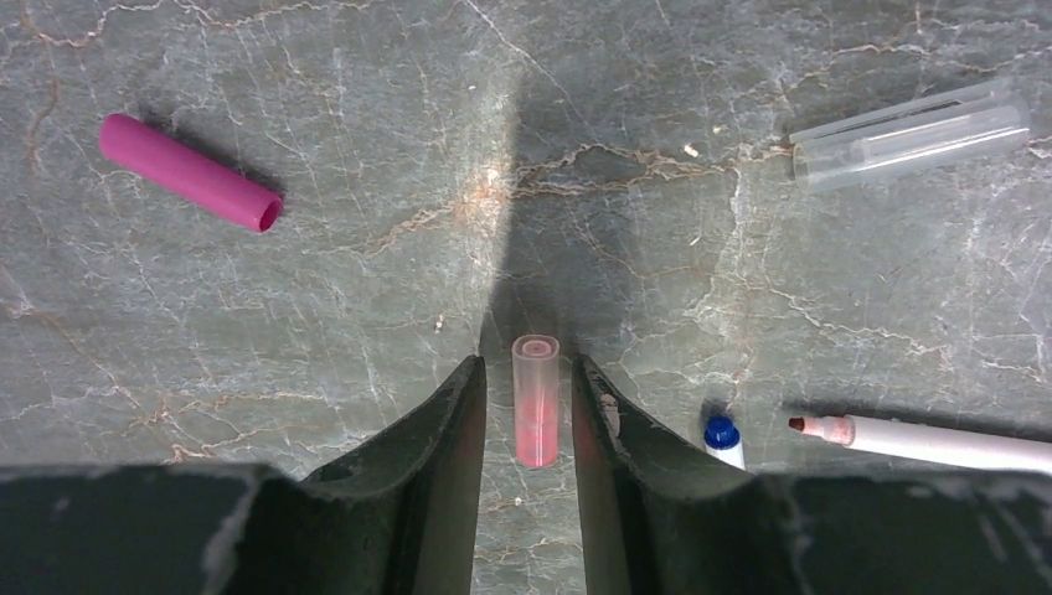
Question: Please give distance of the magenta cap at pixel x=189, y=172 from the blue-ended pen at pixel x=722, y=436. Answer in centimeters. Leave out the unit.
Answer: 15.5

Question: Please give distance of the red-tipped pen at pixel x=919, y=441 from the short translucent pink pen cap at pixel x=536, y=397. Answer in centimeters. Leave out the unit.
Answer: 10.2

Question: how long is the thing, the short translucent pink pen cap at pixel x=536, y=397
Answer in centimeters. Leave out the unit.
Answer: 3.9

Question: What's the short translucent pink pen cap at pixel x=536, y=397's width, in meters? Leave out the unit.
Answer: 0.013

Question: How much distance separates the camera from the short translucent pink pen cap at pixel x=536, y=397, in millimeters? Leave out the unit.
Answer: 146

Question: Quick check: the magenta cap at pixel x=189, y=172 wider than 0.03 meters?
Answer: nope

